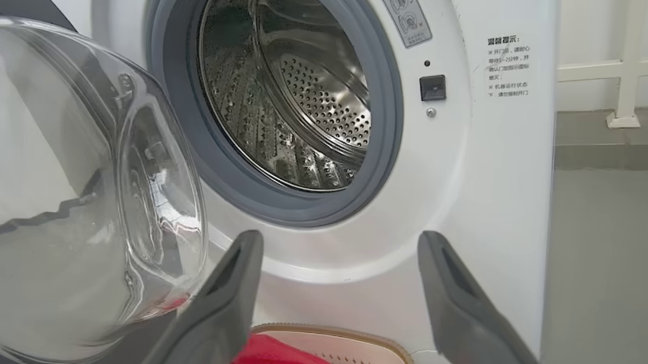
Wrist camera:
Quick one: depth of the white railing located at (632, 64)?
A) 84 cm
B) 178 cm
A
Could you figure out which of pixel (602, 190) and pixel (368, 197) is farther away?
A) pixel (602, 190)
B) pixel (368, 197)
A
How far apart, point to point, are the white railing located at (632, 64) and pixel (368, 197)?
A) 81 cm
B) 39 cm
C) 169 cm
A
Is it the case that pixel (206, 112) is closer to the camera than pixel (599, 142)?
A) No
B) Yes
B
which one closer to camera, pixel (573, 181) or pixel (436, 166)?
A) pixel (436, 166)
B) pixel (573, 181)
A
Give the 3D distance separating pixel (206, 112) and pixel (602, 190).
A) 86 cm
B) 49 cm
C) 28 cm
A
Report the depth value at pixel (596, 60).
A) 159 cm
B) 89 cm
B
